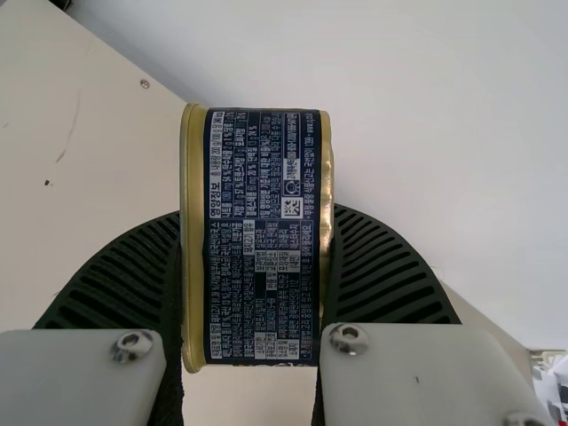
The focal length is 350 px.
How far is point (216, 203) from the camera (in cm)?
10.4
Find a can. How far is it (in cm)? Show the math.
Location: (257, 166)
Endpoints: (256, 109), (256, 364)
Size in pixels = 364 - 109 = 255 px
True size ≈ 8.0 cm
Depth = focal length * true size / size in pixels = 350 * 8.0 / 255 = 11.0 cm
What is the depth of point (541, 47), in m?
0.472
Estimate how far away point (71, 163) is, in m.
0.426
